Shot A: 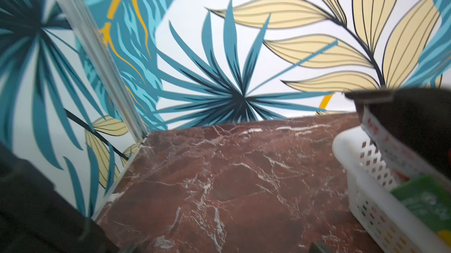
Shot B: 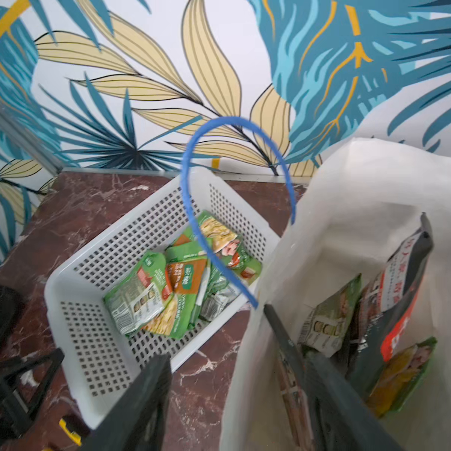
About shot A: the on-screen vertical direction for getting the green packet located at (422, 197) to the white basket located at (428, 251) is down
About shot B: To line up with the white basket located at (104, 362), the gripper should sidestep left.
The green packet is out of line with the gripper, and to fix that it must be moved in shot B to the right.
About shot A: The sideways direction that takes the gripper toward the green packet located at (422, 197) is right.
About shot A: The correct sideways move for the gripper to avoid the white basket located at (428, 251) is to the left.
